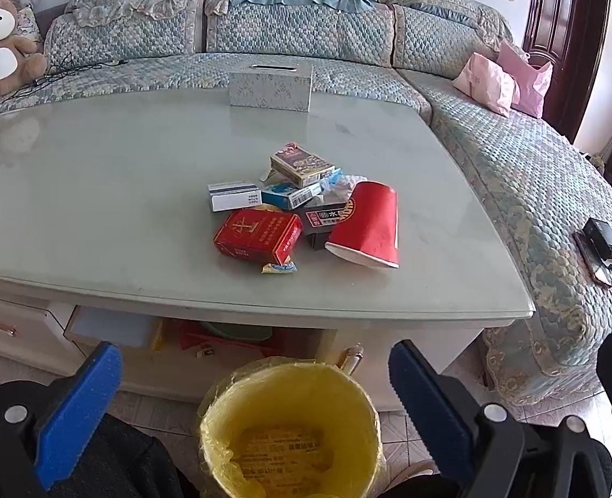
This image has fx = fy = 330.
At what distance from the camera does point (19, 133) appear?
0.59 m
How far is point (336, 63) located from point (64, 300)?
1.46 m
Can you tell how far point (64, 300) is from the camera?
0.33 m
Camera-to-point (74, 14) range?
1.14 m
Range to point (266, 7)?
1.27 m
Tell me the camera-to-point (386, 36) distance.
1.37 m
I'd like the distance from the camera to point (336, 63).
1.36 m
